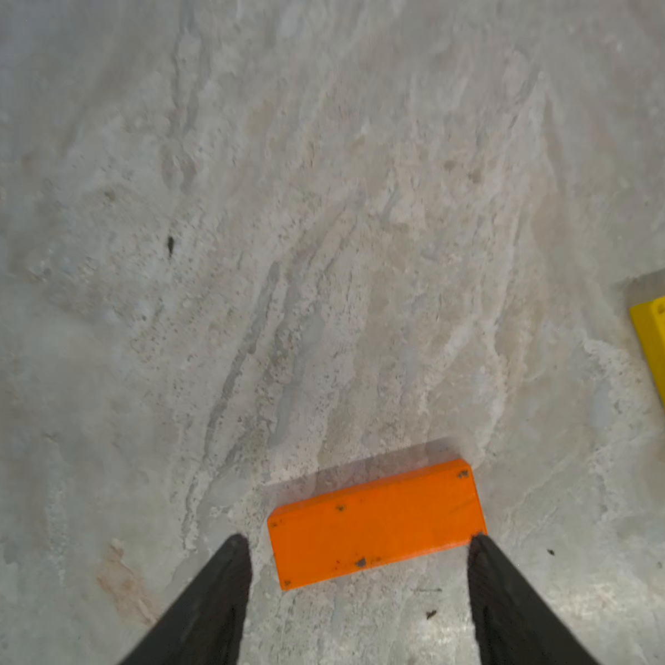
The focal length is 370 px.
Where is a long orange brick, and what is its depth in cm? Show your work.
Location: (377, 521)
Edges: (273, 550), (478, 497)
Size in pixels = sqrt((478 - 273)**2 + (550 - 497)**2) = 212 px
True size ~ 8.8 cm
Distance = focal length * true size / size in pixels = 370 * 8.8 / 212 = 15.4 cm
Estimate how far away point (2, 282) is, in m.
0.190
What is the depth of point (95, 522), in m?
0.176
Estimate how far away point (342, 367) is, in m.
0.174
